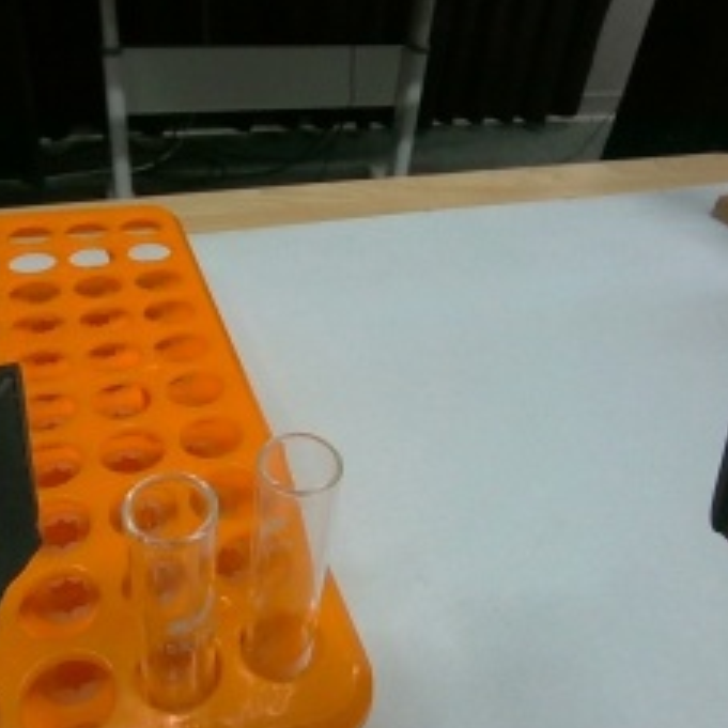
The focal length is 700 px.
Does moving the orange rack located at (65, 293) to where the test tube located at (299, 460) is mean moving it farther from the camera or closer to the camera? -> closer
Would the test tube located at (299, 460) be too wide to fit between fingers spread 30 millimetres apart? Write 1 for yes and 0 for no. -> 0
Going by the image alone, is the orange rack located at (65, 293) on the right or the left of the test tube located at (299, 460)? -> left
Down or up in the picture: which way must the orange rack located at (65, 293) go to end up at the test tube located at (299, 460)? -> down
